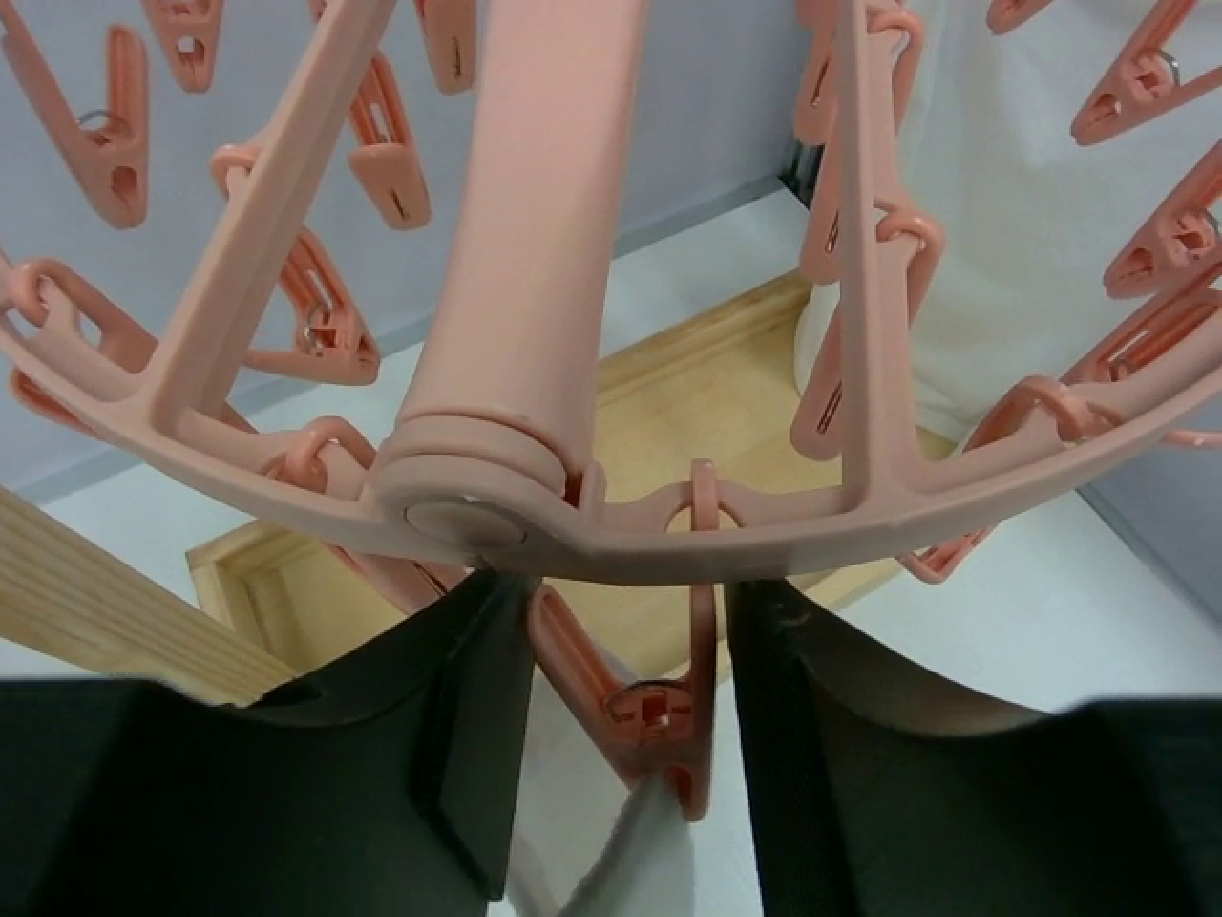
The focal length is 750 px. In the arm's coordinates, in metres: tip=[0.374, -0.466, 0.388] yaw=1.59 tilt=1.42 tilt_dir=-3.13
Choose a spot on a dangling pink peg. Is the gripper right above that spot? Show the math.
Dangling pink peg: at (659, 711)
Going straight down, the gripper lands at: (614, 796)
Error right in the picture: about 0.006 m
Error up in the picture: about -0.030 m (as if seen from straight overhead; perspective puts the point's pixel above the landing spot)
Picture right, in the arm's axes = (cos(yaw), sin(yaw)) = (cos(1.59), sin(1.59)) = (-0.019, 1.000)
Picture up, in the arm's axes = (-sin(yaw), cos(yaw)) = (-1.000, -0.019)
Move = error right * picture right + error up * picture up = 0.006 * (-0.019, 1.000) + (-0.030) * (-1.000, -0.019) = (0.030, 0.007) m
New position = tip + move = (0.374, -0.466) + (0.030, 0.007) = (0.404, -0.459) m
Distance to move = sqrt(0.030^2 + 0.007^2) = 0.031 m
Lined up (within 0.02 m)? 0.031 >= 0.02, so no
